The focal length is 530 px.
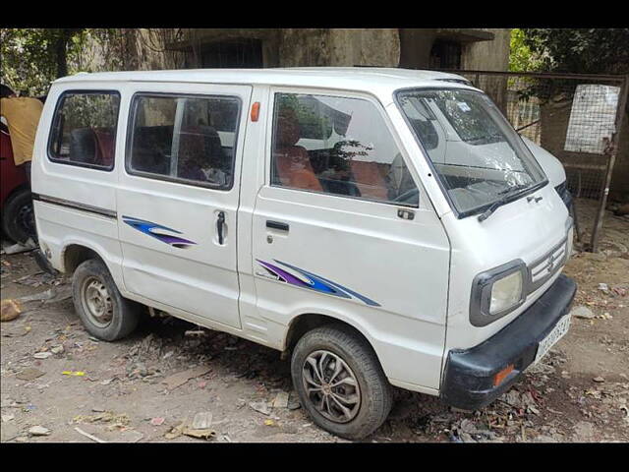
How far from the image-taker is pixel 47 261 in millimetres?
4520

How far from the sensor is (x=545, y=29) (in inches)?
316

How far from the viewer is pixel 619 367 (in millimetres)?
3893

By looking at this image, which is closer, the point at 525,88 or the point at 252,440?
the point at 252,440

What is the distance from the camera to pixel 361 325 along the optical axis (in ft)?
9.07

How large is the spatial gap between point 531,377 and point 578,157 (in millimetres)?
3822

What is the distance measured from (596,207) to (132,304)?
19.7 feet

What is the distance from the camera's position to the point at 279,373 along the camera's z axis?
384 centimetres

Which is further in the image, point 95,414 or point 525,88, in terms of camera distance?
point 525,88

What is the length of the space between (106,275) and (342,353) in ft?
7.08

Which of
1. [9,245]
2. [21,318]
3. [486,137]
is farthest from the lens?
[9,245]

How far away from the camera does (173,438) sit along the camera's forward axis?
3.11m

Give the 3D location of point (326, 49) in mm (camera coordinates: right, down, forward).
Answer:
(189, -2859, 8195)

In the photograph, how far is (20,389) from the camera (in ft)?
11.7

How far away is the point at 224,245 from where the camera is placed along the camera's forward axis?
321 centimetres

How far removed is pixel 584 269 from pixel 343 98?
13.5 ft

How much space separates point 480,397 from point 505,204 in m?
1.00

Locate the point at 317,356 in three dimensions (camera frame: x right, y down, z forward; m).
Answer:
(0.02, 0.68, 3.02)

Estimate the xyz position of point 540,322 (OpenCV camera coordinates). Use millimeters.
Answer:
(1227, 468, 2904)

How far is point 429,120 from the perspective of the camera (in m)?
2.84

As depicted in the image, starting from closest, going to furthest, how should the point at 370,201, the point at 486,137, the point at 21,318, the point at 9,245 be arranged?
the point at 370,201 → the point at 486,137 → the point at 21,318 → the point at 9,245

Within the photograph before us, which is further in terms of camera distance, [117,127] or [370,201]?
[117,127]

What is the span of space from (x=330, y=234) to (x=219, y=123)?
3.51ft
